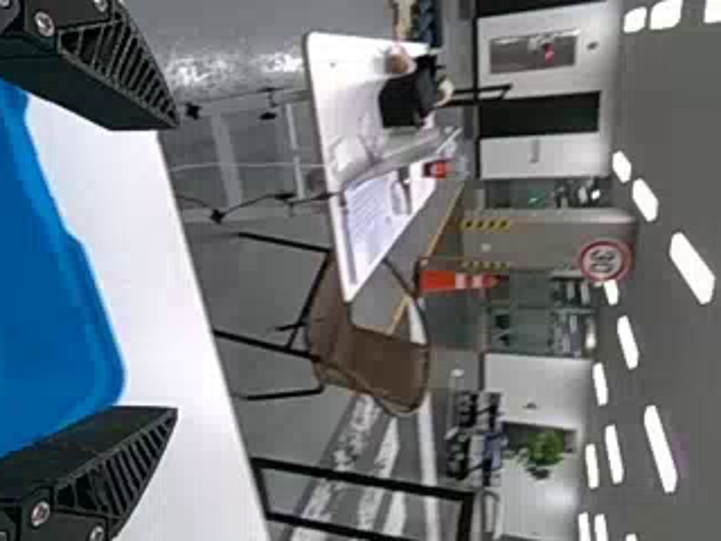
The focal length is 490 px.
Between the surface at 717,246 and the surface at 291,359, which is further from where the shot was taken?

The surface at 717,246

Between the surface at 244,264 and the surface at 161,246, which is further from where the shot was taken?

The surface at 244,264

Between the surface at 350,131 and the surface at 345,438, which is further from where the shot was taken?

The surface at 345,438

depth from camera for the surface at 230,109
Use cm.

Roughly 117 cm

